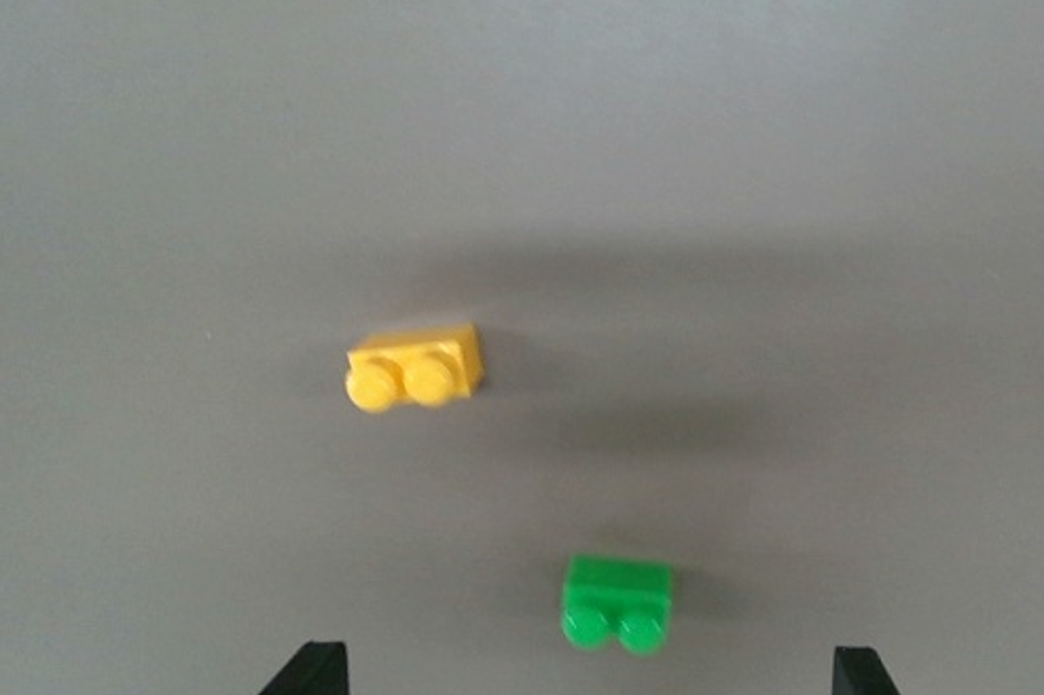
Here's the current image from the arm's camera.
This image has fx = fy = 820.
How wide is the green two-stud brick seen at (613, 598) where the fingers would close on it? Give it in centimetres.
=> 6.4 centimetres
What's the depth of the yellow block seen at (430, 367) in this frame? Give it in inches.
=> 17.1 inches
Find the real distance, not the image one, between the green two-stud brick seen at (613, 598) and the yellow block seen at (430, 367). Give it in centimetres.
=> 17.4 centimetres
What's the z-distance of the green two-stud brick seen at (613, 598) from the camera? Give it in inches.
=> 19.1 inches
